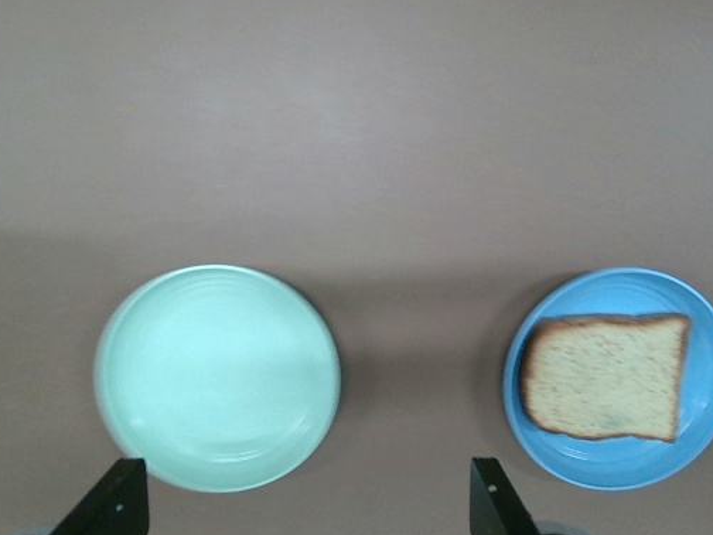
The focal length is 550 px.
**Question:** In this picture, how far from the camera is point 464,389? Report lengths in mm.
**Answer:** 491 mm

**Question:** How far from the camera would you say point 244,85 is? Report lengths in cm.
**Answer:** 44.4 cm

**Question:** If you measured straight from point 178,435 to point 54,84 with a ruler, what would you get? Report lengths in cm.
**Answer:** 31.4 cm

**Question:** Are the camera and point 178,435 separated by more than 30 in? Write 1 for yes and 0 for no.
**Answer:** 0

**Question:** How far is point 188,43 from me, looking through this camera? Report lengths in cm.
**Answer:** 43.7 cm

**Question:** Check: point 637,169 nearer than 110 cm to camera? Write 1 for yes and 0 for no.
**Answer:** 1

